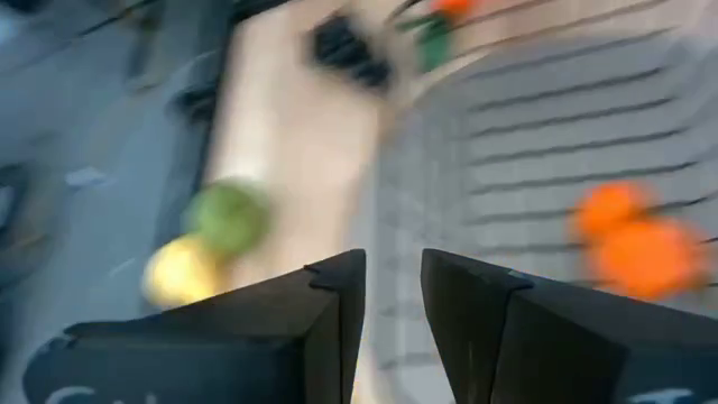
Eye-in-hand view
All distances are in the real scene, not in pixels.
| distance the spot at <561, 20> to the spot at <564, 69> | 0.068 m |
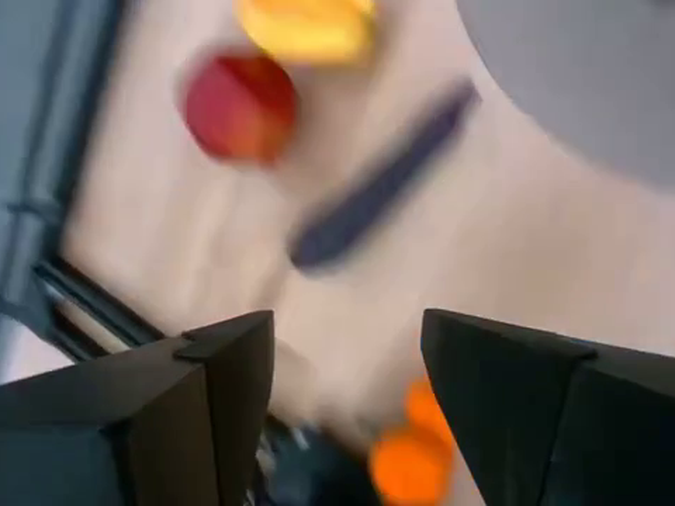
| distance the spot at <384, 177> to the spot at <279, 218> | 0.099 m |
